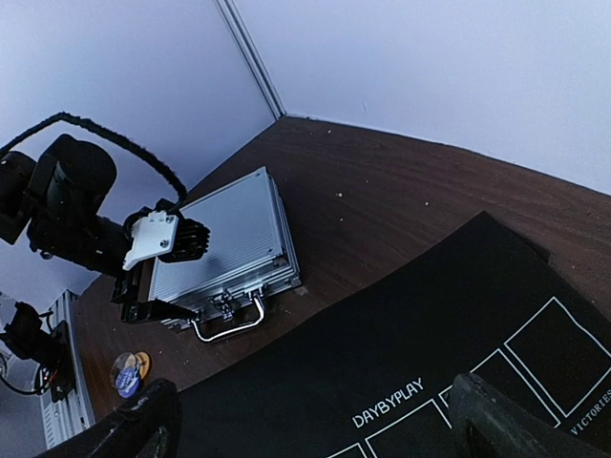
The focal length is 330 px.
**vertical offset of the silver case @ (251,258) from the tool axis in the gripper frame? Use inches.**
down 3.8 in

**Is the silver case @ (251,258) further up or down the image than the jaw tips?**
up

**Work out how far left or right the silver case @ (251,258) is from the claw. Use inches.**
left 2.8 in

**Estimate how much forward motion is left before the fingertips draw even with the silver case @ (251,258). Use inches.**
10.6 in

